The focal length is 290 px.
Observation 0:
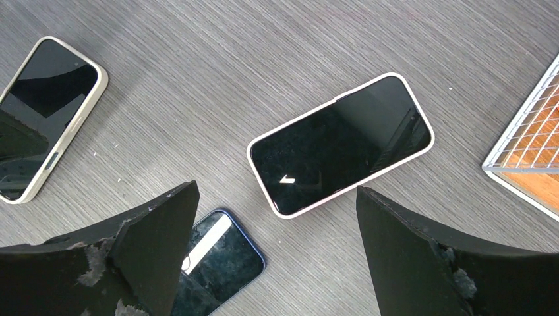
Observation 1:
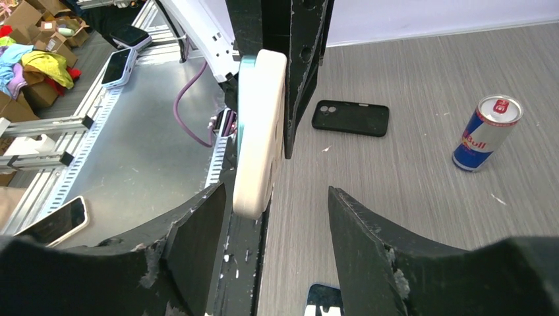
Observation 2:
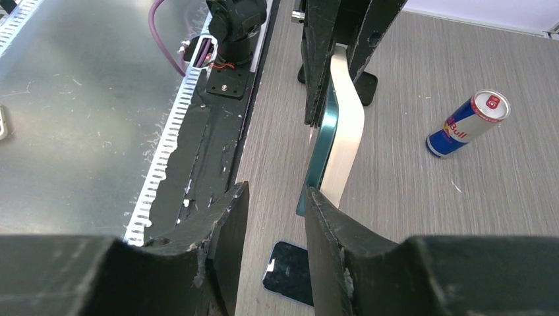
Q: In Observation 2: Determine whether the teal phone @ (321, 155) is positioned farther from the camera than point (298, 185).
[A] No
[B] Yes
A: [A]
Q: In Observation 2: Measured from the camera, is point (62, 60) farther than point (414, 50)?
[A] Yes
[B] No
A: [B]
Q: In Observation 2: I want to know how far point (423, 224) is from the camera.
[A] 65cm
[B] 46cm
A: [B]
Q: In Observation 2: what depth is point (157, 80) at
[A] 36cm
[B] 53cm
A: [B]
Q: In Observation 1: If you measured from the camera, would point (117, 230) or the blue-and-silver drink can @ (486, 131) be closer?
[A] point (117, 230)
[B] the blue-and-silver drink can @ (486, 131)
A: [B]
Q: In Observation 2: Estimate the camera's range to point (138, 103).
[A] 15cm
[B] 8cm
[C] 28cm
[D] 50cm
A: [D]
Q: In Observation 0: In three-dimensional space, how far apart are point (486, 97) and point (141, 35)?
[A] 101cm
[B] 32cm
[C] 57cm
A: [B]
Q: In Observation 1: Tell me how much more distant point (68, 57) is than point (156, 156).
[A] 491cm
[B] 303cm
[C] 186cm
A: [C]
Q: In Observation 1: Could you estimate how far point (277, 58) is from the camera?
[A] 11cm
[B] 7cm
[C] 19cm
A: [A]
